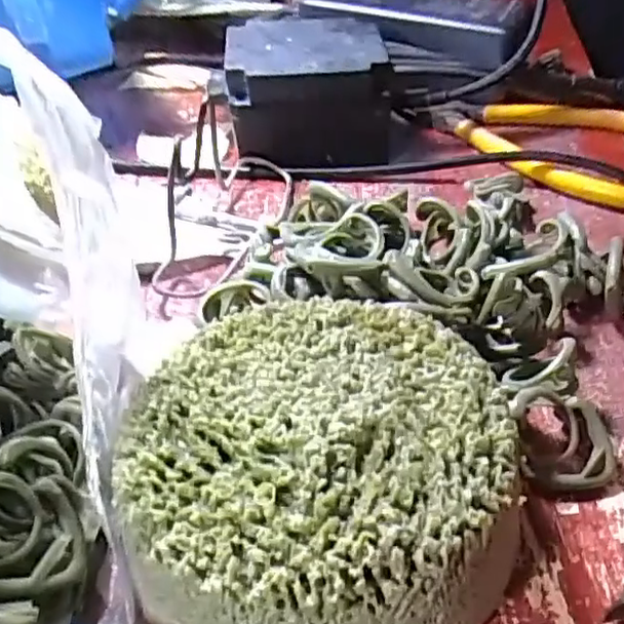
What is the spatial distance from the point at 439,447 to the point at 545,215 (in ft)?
0.64

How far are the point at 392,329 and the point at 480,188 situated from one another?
0.14 metres

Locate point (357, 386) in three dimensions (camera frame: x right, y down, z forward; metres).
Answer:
(0.012, 0.020, 0.177)

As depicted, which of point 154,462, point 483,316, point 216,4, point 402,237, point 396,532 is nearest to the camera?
point 396,532

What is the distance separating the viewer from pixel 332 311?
0.659ft

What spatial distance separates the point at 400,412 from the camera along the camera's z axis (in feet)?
0.56

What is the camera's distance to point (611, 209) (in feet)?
1.04

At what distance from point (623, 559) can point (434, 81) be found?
0.26 m

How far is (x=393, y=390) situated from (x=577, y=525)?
0.07 metres

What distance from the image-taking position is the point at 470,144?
1.208 feet

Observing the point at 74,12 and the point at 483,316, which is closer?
the point at 483,316

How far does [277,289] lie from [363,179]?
0.457 feet

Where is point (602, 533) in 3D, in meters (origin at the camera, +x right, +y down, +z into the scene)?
(0.085, 0.065, 0.184)

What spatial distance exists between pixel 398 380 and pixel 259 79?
20.2 cm

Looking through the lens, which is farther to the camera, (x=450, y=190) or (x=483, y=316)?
(x=450, y=190)

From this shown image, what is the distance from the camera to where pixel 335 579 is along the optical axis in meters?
0.14

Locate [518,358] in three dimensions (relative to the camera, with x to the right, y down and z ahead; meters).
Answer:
(0.075, 0.017, 0.235)

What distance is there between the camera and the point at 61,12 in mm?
343

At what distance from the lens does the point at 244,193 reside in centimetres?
34.5

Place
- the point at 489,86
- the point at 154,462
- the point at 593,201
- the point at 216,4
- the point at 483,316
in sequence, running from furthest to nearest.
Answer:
the point at 216,4 > the point at 489,86 > the point at 593,201 > the point at 483,316 > the point at 154,462

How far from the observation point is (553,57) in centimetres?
43.0

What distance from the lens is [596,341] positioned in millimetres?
247

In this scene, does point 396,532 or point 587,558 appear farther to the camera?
point 587,558
